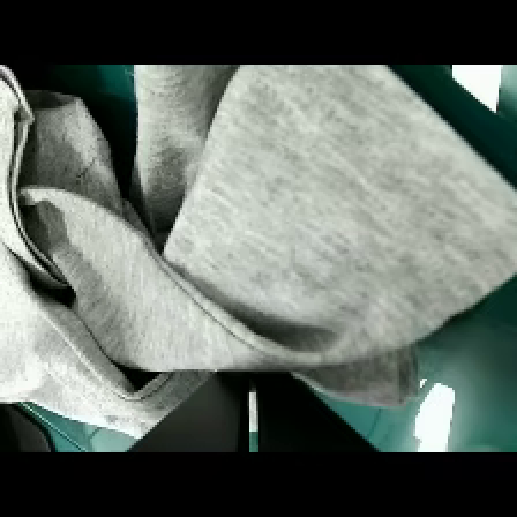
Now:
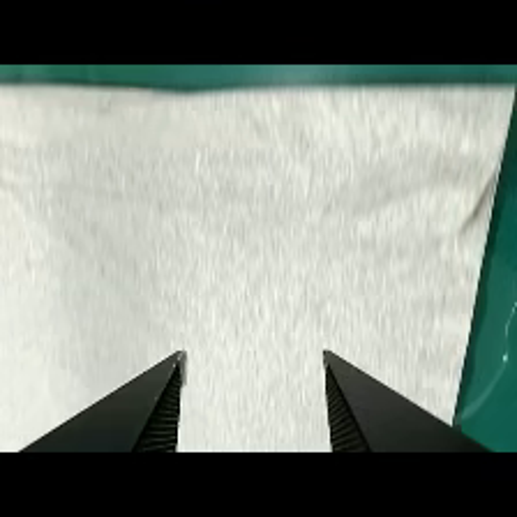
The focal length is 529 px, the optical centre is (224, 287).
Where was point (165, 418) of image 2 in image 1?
on the gripper
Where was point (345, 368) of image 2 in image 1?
on the gripper
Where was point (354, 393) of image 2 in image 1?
on the gripper
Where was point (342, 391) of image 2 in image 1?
on the gripper
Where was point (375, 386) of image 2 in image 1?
on the gripper
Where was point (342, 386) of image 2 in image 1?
on the gripper
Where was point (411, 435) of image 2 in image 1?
on the gripper
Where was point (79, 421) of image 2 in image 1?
on the gripper
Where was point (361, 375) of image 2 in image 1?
on the gripper
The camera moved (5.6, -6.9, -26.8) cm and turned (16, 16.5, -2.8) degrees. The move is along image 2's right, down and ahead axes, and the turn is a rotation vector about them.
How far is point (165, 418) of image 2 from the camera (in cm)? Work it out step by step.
Match in image 1: it moves with the camera, so can't triangulate
Estimated depth ≈ 14.1 cm
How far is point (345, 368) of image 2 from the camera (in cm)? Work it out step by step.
Match in image 1: it moves with the camera, so can't triangulate
Estimated depth ≈ 15.6 cm
